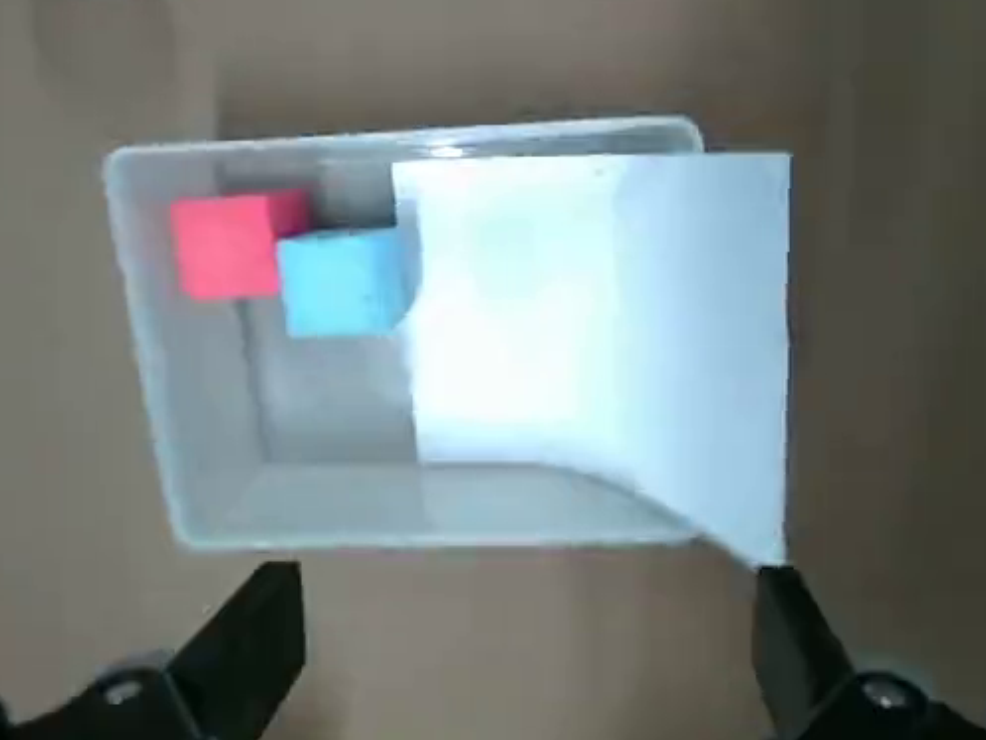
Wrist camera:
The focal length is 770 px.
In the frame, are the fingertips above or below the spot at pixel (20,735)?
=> above
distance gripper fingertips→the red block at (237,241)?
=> 36.8 cm
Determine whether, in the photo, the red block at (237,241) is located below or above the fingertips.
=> above
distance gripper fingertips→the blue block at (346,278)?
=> 33.7 cm
